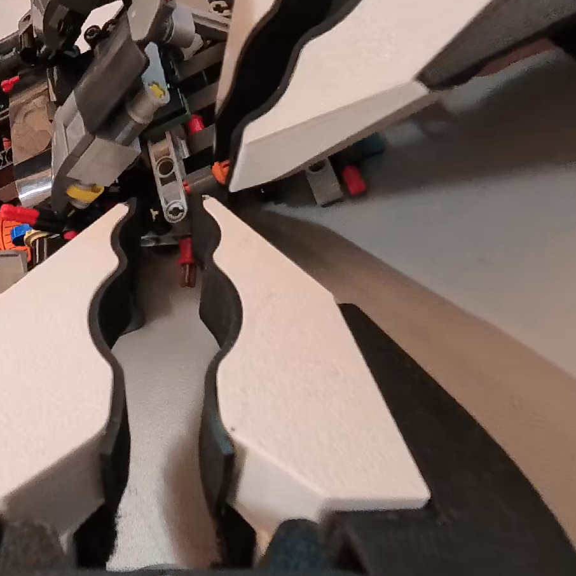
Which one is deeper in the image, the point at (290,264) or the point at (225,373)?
The point at (290,264).
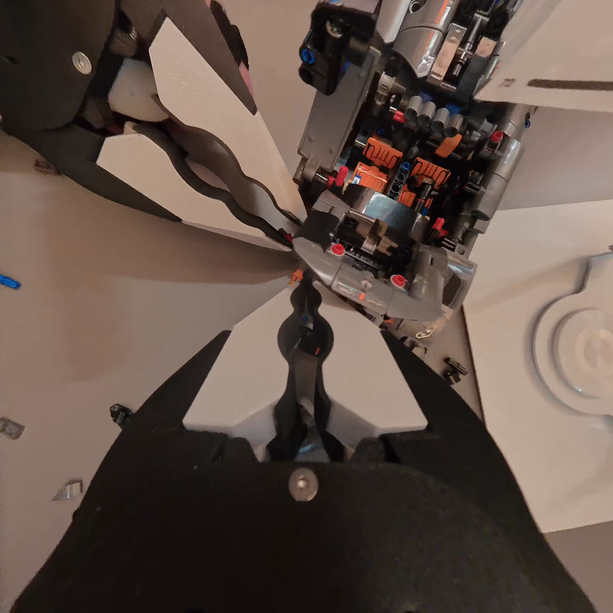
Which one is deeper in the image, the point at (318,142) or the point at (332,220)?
The point at (318,142).
